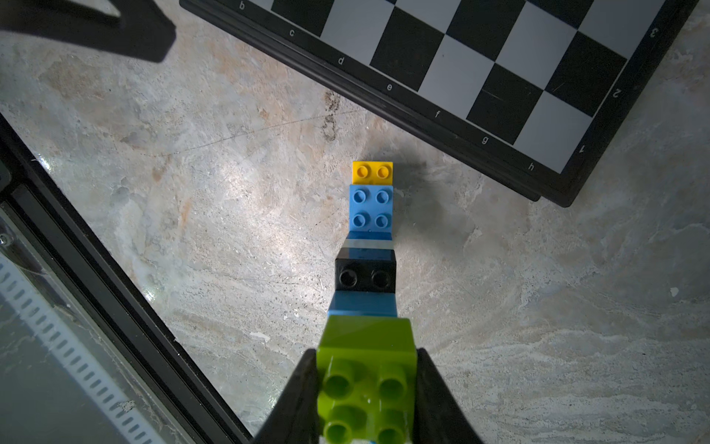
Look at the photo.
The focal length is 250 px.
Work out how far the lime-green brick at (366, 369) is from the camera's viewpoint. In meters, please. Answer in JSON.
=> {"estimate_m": 0.081}
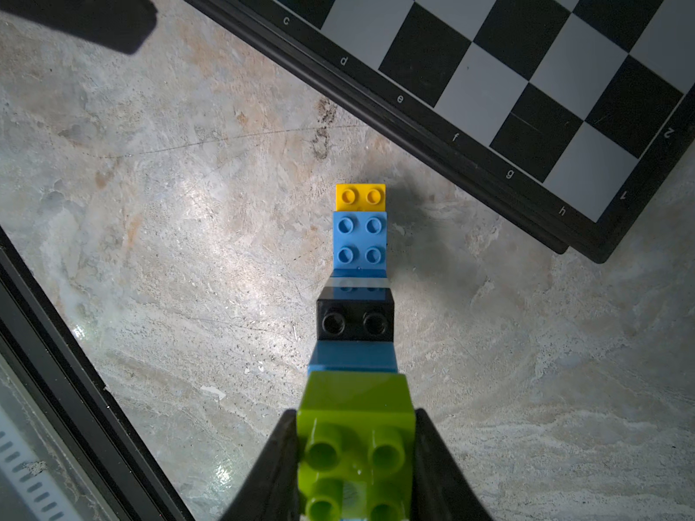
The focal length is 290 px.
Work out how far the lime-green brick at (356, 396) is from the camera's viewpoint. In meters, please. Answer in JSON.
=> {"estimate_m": 0.088}
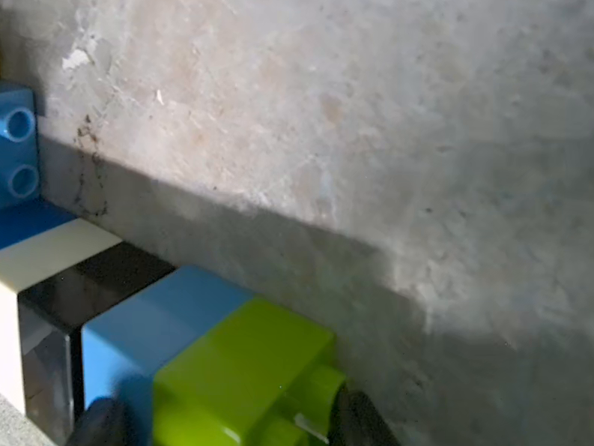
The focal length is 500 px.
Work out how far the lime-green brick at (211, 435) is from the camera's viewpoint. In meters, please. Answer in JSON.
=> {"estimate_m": 0.090}
